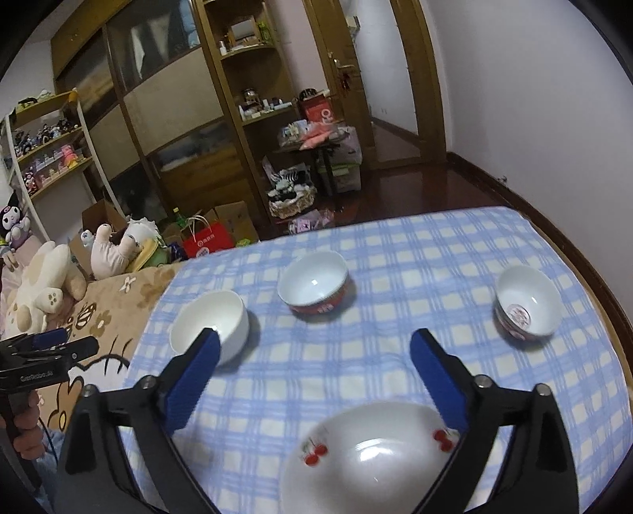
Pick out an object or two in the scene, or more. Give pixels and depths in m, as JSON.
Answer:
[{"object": "blue checked cloth", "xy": [395, 356], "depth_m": 0.271}]

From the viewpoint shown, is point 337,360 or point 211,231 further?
point 211,231

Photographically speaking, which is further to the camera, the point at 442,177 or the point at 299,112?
the point at 442,177

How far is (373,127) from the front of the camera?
1.77 metres

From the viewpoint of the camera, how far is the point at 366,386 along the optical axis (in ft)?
0.83

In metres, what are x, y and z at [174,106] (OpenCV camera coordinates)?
(-0.828, -0.915, 1.029)

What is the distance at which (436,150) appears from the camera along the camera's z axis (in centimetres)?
177.7

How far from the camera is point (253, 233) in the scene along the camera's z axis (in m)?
1.41

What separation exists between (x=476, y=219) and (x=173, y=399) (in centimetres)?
54.9

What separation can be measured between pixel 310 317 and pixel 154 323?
35.3 cm

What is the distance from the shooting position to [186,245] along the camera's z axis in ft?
3.49

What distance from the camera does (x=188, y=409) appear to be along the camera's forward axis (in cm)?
6.8

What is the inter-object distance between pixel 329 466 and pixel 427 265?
0.33 meters

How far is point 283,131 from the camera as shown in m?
1.26

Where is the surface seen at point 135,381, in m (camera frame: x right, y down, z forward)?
(-0.342, 0.226, 0.327)

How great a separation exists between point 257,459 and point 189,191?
1632mm

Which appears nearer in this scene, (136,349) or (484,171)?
(136,349)

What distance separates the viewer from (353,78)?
1.43m
